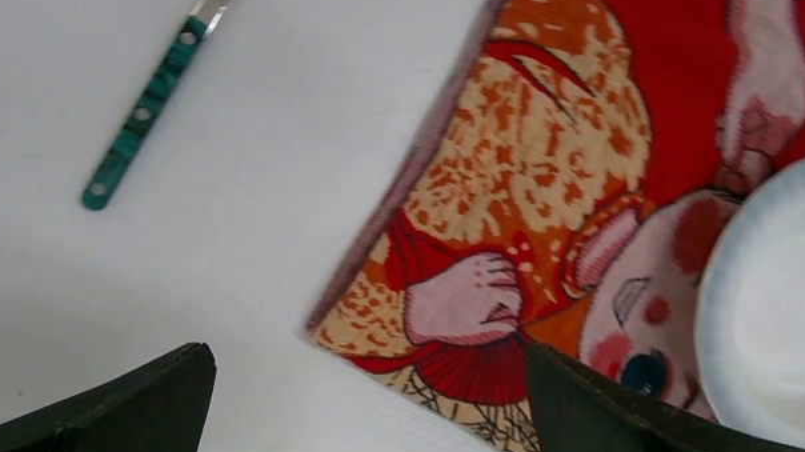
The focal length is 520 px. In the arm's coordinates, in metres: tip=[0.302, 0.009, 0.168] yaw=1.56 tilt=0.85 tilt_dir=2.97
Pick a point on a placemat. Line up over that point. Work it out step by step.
Placemat: at (616, 106)
Going straight down, the gripper lands at: (333, 313)
Gap right in the picture ≈ 0.175 m
Gap up in the picture ≈ 0.123 m
Picture right, in the arm's axes = (cos(yaw), sin(yaw)) = (cos(1.56), sin(1.56)) = (0.011, 1.000)
Picture up, in the arm's axes = (-sin(yaw), cos(yaw)) = (-1.000, 0.011)
Move = gap right * picture right + gap up * picture up = 0.175 * (0.011, 1.000) + 0.123 * (-1.000, 0.011) = (-0.121, 0.176) m
Target = tip + move = (0.302, 0.009) + (-0.121, 0.176) = (0.181, 0.185) m
Length of the move = sqrt((-0.121)^2 + 0.176^2) = 0.214 m
Lined up before moving (within 0.02 m)? 0.214 >= 0.02, so no
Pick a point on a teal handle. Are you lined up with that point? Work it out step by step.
Teal handle: at (151, 103)
Going straight down, the gripper lands at: (333, 313)
Gap right in the picture ≈ -0.094 m
Gap up in the picture ≈ 0.113 m
Picture right, in the arm's axes = (cos(yaw), sin(yaw)) = (cos(1.56), sin(1.56)) = (0.011, 1.000)
Picture up, in the arm's axes = (-sin(yaw), cos(yaw)) = (-1.000, 0.011)
Move = gap right * picture right + gap up * picture up = -0.094 * (0.011, 1.000) + 0.113 * (-1.000, 0.011) = (-0.114, -0.093) m
Target = tip + move = (0.302, 0.009) + (-0.114, -0.093) = (0.188, -0.084) m
Length of the move = sqrt((-0.114)^2 + (-0.093)^2) = 0.147 m
Lined up (within 0.02 m)? 0.147 >= 0.02, so no
